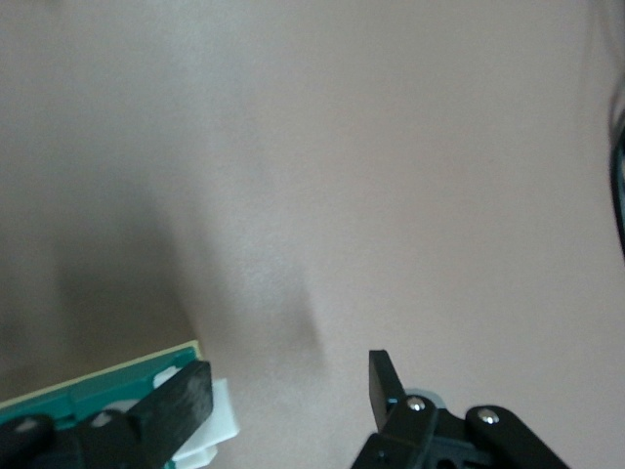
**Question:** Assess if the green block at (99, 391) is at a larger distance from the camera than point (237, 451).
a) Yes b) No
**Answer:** b

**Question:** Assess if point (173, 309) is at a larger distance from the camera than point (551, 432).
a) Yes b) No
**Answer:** b

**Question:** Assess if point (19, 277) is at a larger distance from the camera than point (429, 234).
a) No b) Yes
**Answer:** a

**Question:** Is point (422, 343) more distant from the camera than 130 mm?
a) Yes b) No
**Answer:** a

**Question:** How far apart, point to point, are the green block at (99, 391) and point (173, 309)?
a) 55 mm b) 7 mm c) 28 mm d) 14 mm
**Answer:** a

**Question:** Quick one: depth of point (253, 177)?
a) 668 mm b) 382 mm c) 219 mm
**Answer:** c

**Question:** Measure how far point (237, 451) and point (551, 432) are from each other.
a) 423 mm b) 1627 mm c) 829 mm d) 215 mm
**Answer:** d

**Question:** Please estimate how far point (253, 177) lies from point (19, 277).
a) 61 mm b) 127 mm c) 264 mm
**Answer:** b

